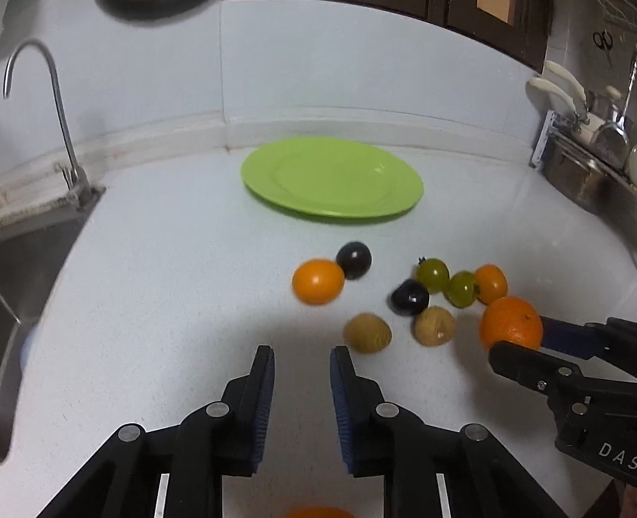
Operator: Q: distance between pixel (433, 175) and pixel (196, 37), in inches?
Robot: Approximately 15.9 inches.
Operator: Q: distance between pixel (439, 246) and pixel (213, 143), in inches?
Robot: Approximately 13.9 inches.
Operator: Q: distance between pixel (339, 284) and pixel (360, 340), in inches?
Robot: Approximately 1.8 inches.
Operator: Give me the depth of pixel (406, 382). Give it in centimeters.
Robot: Depth: 16.7 centimeters.
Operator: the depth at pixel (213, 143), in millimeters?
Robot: 412 millimeters or so.
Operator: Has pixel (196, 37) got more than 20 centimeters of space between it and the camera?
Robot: Yes.
